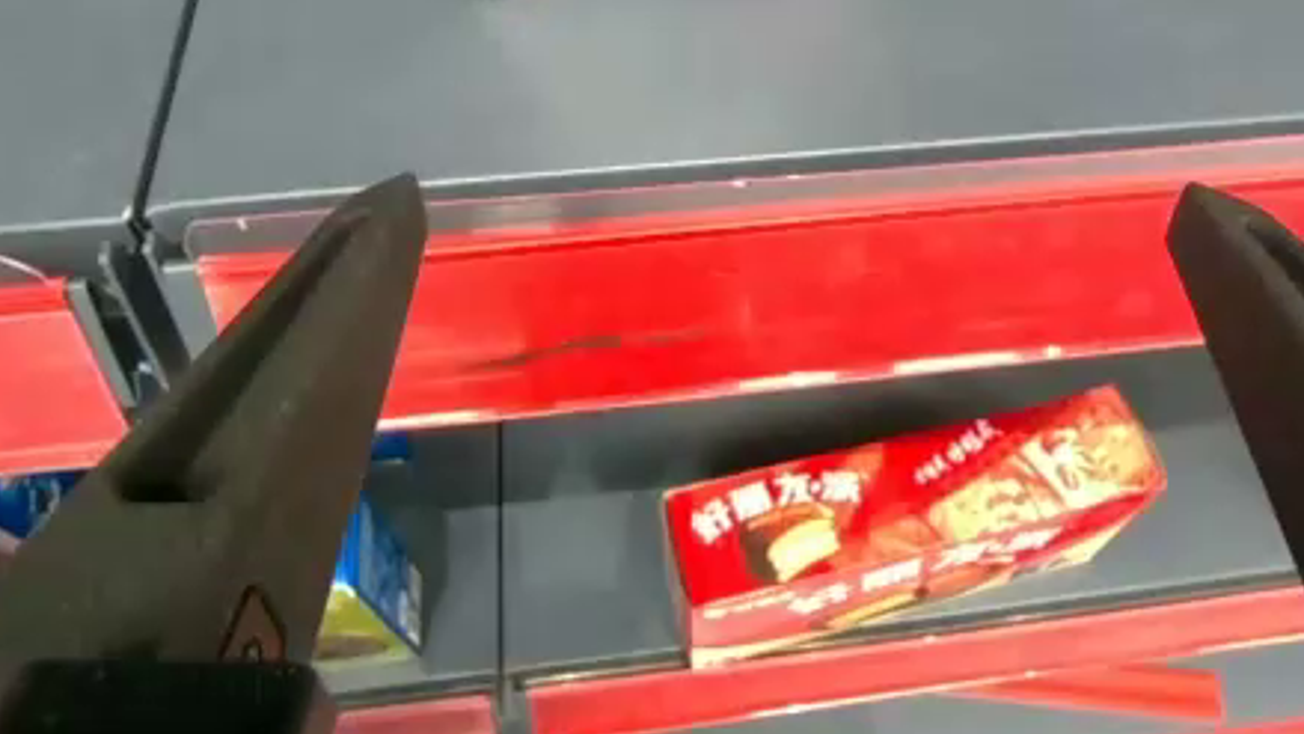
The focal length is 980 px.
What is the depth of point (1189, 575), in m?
0.552
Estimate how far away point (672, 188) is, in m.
0.184
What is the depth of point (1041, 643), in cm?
53.6
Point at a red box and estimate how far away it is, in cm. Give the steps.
Location: (913, 524)
Opposite edges: (681, 582), (1159, 462)
Apparent size = sqrt((1159 - 681)^2 + (582 - 462)^2) = 493 px
Real size ≈ 24.2 cm
Depth = focal length * real size / apparent size = 980 * 24.2 / 493 = 48.1 cm
